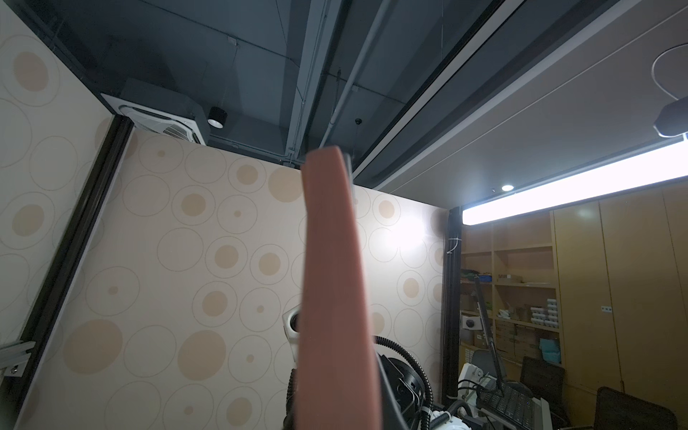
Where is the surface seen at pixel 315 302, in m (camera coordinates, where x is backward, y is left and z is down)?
(-0.066, 0.007, 0.023)

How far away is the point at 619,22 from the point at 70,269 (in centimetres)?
248.0

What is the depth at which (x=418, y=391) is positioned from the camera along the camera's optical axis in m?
0.268

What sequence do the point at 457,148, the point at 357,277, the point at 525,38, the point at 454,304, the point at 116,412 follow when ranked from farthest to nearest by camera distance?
the point at 457,148 > the point at 525,38 > the point at 454,304 > the point at 116,412 > the point at 357,277

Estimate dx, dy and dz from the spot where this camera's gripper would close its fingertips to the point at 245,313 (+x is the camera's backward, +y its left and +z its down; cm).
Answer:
(-53.5, 25.1, 19.2)

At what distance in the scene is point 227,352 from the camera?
0.603m

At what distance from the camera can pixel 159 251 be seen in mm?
604

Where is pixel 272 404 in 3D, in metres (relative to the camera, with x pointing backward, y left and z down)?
(-0.609, 0.173, 0.449)

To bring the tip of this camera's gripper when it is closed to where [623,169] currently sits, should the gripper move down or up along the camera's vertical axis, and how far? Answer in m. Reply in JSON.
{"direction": "up", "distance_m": 0.127}

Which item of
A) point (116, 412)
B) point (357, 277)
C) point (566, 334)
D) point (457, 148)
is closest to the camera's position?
point (357, 277)

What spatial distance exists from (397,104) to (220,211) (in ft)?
10.028

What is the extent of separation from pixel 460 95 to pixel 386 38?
0.912 m

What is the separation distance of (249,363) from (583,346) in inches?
140.35

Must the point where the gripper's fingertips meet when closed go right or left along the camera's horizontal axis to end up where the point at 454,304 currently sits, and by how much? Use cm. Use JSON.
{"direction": "right", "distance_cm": 36.6}

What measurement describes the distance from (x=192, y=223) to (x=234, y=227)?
10.3 centimetres

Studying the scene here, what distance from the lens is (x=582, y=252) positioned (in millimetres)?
2747

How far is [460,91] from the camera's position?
94.00 inches

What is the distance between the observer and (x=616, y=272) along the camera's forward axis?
2.447 metres

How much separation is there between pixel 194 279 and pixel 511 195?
0.845 metres

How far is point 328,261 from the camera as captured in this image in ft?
0.236

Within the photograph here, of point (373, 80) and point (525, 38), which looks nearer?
point (525, 38)

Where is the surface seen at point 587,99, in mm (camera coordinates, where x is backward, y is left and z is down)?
(-1672, -1718, -754)

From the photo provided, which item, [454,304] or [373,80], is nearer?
[454,304]

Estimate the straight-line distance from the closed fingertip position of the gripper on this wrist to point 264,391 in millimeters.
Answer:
661

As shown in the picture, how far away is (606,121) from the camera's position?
178.6cm

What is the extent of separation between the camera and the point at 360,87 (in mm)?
3029

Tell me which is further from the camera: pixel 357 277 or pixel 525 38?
pixel 525 38
